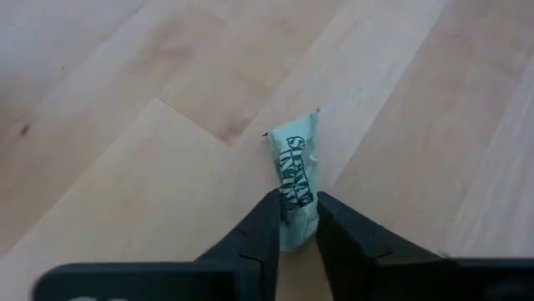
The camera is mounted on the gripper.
**Question:** Determine the displacement, expressed in the gripper frame, that brings the fingertips to the green-and-white packet.
**Answer:** 0.1 cm left, 1.4 cm up and 0.3 cm back

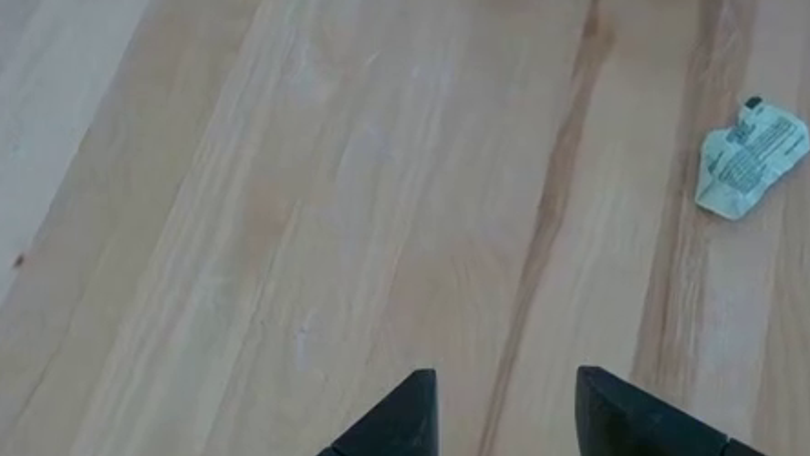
**Question:** Determine the displacement, expressed in the gripper frame, that brings the fingertips to the small packet.
**Answer:** 10.8 cm right, 2.4 cm up and 13.8 cm forward

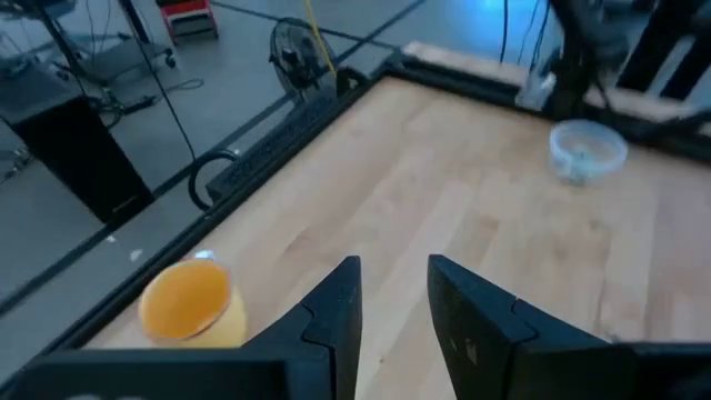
**Question:** Determine the displacement, expressed in the gripper frame, that brings the fingertips to the mug near <190, 302>.
**Answer:** 17.9 cm left, 16.0 cm down and 20.6 cm forward

